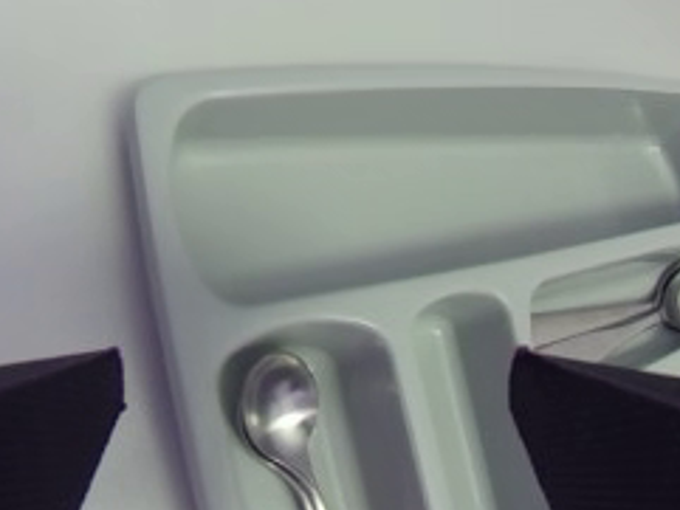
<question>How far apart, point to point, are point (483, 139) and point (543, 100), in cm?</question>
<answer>3.6</answer>
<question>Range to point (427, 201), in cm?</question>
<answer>28.3</answer>
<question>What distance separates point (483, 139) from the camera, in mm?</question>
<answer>305</answer>
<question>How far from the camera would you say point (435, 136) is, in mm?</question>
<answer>288</answer>
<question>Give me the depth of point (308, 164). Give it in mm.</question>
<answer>258</answer>
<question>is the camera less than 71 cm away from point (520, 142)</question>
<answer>Yep</answer>
